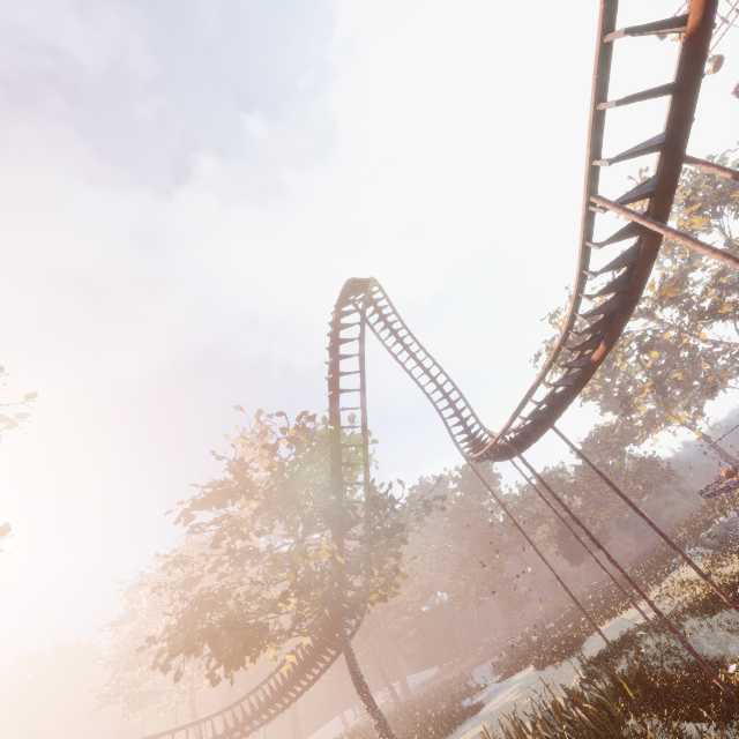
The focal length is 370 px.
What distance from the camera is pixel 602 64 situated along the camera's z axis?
21.5ft

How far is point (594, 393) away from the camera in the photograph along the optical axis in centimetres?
7156

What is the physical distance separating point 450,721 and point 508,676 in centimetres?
789

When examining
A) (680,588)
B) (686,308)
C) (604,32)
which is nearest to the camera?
(604,32)

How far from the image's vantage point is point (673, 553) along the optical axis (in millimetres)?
32406

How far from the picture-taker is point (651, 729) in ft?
29.8

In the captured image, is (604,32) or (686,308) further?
(686,308)

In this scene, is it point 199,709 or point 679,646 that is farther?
point 199,709

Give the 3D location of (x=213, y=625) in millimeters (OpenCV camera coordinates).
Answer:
(-7159, 11702, 16906)

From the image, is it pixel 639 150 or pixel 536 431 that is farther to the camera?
pixel 536 431

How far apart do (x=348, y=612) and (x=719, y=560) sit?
898 inches

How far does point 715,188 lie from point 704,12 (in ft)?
179

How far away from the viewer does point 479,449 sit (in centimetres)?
2325

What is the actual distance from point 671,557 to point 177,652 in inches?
1597

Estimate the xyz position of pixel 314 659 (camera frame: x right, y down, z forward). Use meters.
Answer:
(-3.22, 17.05, 21.69)

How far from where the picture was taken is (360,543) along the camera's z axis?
62.0ft

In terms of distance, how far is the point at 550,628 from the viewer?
41.9m

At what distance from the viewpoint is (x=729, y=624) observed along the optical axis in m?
14.3

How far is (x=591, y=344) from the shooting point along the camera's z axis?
38.8ft

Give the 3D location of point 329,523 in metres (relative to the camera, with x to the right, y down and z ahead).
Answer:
(-2.03, 7.84, 18.80)

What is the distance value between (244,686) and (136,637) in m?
17.0

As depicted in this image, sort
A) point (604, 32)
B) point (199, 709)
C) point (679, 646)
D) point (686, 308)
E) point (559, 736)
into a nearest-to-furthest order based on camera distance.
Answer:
point (604, 32) < point (559, 736) < point (679, 646) < point (686, 308) < point (199, 709)

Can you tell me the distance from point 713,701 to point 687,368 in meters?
71.0
